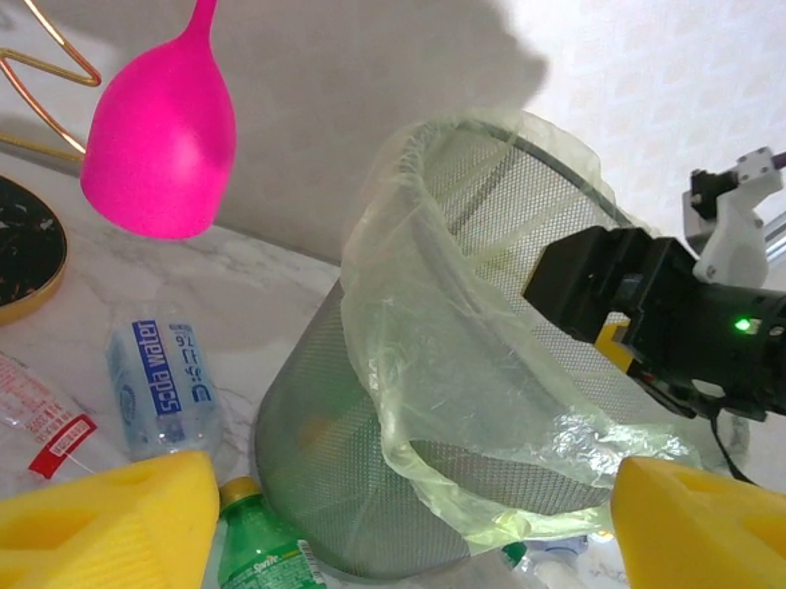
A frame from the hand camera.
whats the distance gripper tips -> the green Sprite bottle seen at x=272, y=574
1: 56.7 cm
2: 14.1 cm
3: 28.2 cm

3

Measure how far the bin seen at x=332, y=441 is from the gripper's fingertips.
1: 23.5 cm
2: 9.4 cm
3: 5.9 cm
4: 14.8 cm

1

How far is the blue-labelled bottle seen at x=158, y=387 displaced sideways from the gripper fingers?
1: 17.8 cm to the right
2: 17.8 cm to the left

2

How far forward, along the gripper's axis, is the blue-labelled bottle seen at x=158, y=387 from the tips of the jaws?
1: 2.9 cm
2: 5.7 cm
3: 11.1 cm
4: 21.6 cm

4

